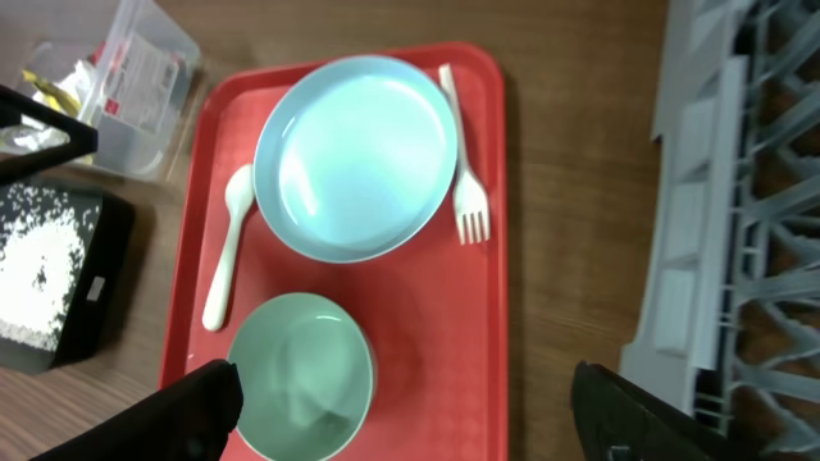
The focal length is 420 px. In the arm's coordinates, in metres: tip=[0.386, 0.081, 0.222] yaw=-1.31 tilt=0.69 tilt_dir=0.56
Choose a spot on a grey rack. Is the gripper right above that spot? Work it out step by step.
Grey rack: at (743, 231)
Where the gripper would land: (478, 343)
Offset right in the image: about 0.176 m
Offset up in the image: about 0.075 m
Image right, in the arm's axes = (cos(yaw), sin(yaw)) = (cos(-1.31), sin(-1.31)) = (0.258, -0.966)
Image up, in the arm's axes = (-sin(yaw), cos(yaw)) = (0.966, 0.258)
Move = offset right * image right + offset up * image up = 0.176 * (0.258, -0.966) + 0.075 * (0.966, 0.258) = (0.118, -0.151) m
Target = tip + move = (0.386, 0.081) + (0.118, -0.151) = (0.504, -0.070) m
Distance to move = sqrt(0.118^2 + (-0.151)^2) = 0.192 m
Lined up (within 0.02 m)? 0.192 >= 0.02, so no
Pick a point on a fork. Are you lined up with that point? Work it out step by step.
Fork: at (464, 192)
Where the gripper would land: (478, 343)
Offset right in the image: about -0.007 m
Offset up in the image: about 0.117 m
Image right, in the arm's axes = (cos(yaw), sin(yaw)) = (cos(-1.31), sin(-1.31)) = (0.258, -0.966)
Image up, in the arm's axes = (-sin(yaw), cos(yaw)) = (0.966, 0.258)
Move = offset right * image right + offset up * image up = -0.007 * (0.258, -0.966) + 0.117 * (0.966, 0.258) = (0.111, 0.037) m
Target = tip + move = (0.386, 0.081) + (0.111, 0.037) = (0.497, 0.118) m
Distance to move = sqrt(0.111^2 + 0.037^2) = 0.117 m
Lined up (within 0.02 m)? 0.117 >= 0.02, so no
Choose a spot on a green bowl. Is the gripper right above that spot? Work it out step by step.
Green bowl: at (301, 377)
Where the gripper would land: (478, 343)
Offset right in the image: about -0.146 m
Offset up in the image: about -0.029 m
Image right, in the arm's axes = (cos(yaw), sin(yaw)) = (cos(-1.31), sin(-1.31)) = (0.258, -0.966)
Image up, in the arm's axes = (-sin(yaw), cos(yaw)) = (0.966, 0.258)
Move = offset right * image right + offset up * image up = -0.146 * (0.258, -0.966) + (-0.029) * (0.966, 0.258) = (-0.066, 0.134) m
Target = tip + move = (0.386, 0.081) + (-0.066, 0.134) = (0.320, 0.215) m
Distance to move = sqrt((-0.066)^2 + 0.134^2) = 0.149 m
Lined up (within 0.02 m)? 0.149 >= 0.02, so no
